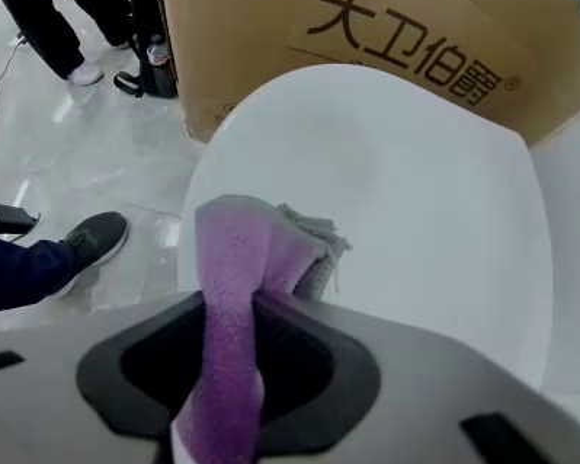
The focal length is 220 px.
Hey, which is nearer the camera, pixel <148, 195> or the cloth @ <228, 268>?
The cloth @ <228, 268>
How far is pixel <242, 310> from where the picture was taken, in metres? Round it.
About 0.10 m
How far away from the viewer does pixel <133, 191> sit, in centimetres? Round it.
About 46 cm
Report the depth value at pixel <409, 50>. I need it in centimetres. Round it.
About 25 cm
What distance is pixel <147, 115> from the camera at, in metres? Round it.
About 0.50 m
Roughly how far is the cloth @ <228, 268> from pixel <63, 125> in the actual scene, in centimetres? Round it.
About 80 cm
